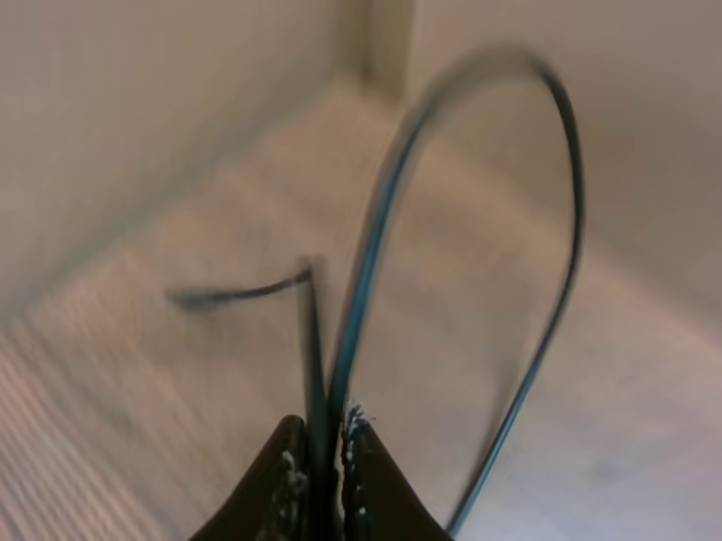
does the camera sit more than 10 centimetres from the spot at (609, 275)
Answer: Yes.
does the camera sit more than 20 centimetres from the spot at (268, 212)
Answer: Yes.
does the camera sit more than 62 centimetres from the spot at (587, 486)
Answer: No.
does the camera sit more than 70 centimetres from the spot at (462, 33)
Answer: No.
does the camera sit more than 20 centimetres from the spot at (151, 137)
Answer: Yes.
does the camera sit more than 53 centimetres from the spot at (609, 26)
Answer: No.
